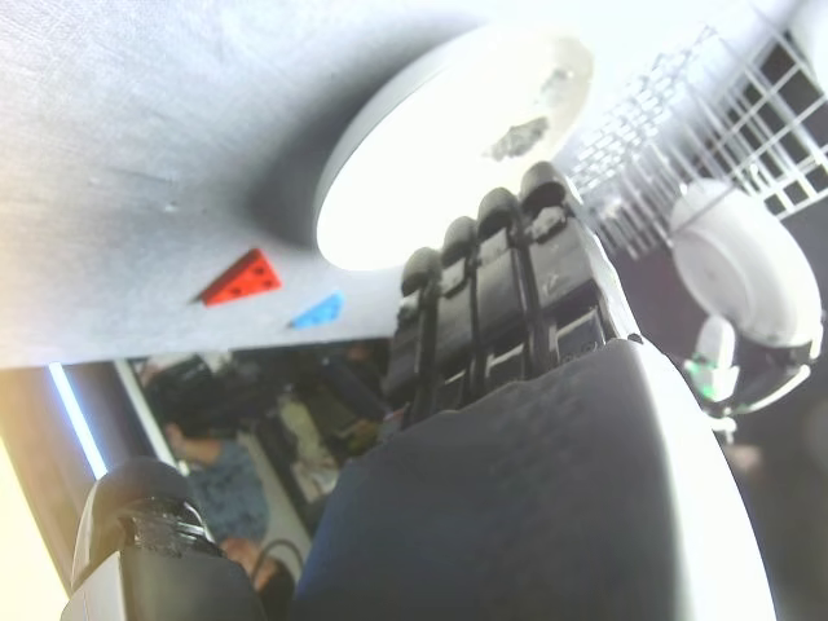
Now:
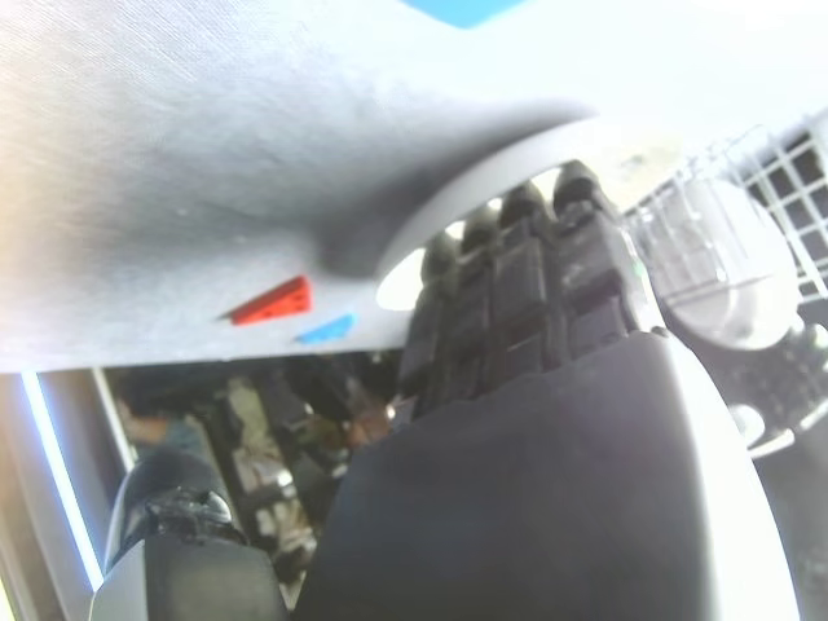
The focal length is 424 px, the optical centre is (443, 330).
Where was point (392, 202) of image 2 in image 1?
[310, 154]
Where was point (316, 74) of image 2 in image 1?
[156, 20]
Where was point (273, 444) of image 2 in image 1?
[327, 454]
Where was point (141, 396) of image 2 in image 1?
[193, 420]
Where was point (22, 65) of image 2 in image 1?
out of view
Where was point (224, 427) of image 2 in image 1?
[280, 443]
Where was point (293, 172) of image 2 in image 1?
[185, 128]
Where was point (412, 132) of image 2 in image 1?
[289, 71]
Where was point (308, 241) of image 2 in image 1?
[241, 206]
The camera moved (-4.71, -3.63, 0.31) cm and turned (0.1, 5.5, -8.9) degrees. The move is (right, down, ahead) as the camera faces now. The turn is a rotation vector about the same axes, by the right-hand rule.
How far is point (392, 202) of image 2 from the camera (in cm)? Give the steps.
Same point in image 1: (310, 154)
Lens distortion: small
Without the rotation = (310, 154) rotated by (-0.1, -5.5, 8.9) degrees = (294, 127)
Disparity in x = 294 - 392 = -98 px
Pixels from centre = 294 - 443 = -149 px
Depth = (focal length * move right - pixels from centre * move ahead) / disparity = (424 * (-4.71) - (-149) * 0.31) / (-98) = (-1997.04 - (-46.19)) / (-98) = -1950.85 / (-98) = 19.9 cm
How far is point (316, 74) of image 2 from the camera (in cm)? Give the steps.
Same point in image 1: (156, 20)
Lens distortion: small
Without the rotation = (156, 20) rotated by (-0.1, -5.5, 8.9) degrees = (150, -47)
Disparity in x = 150 - 316 = -166 px
Pixels from centre = 150 - 443 = -293 px
Depth = (focal length * move right - pixels from centre * move ahead) / disparity = (424 * (-4.71) - (-293) * 0.31) / (-166) = (-1997.04 - (-90.83)) / (-166) = -1906.21 / (-166) = 11.5 cm
